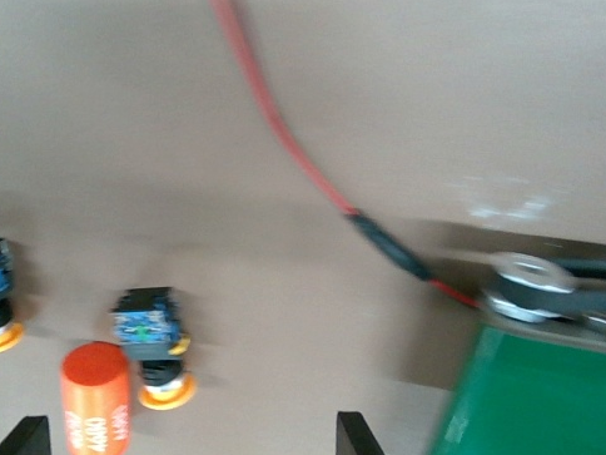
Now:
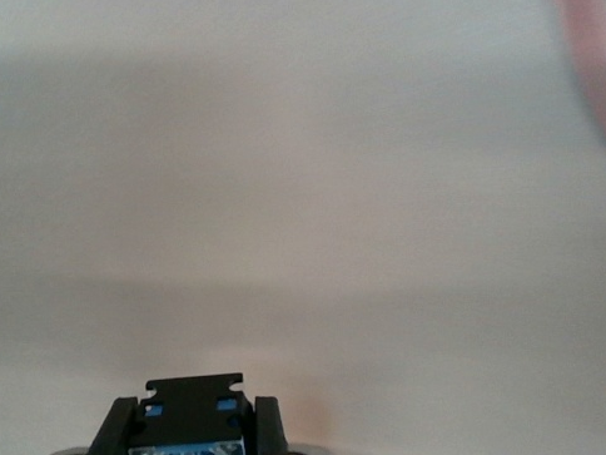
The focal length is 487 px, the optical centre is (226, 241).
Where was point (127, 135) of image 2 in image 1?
out of view
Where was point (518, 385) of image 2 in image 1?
[251, 320]
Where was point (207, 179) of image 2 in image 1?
[24, 145]
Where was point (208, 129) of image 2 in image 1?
[20, 111]
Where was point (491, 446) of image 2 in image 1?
[240, 364]
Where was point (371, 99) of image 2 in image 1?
[119, 102]
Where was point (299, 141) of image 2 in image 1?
[78, 125]
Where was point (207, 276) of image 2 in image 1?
[32, 211]
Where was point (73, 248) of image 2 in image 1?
out of view
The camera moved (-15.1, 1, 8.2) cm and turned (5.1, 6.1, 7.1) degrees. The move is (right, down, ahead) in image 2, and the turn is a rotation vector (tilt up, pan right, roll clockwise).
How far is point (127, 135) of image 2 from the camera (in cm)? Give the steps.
In image 1: out of view, so can't triangulate
Estimated depth ≈ 19.6 cm
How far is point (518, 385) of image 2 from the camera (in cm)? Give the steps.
In image 1: (251, 320)
Lens distortion: small
Corrected for the turn = (251, 320) rotated by (-5.1, -6.1, -7.1) degrees = (212, 365)
Parallax in x = 212 − 518 = -306 px
Pixels from centre = 212 − 226 = -14 px
Depth = (focal length × move right − pixels from centre × move ahead) / parallax = (487 × (-15.1) − (-14) × 8.2) / (-306) = (-7353.7 − (-114.8)) / (-306) = -7238.9 / (-306) = 23.7 cm
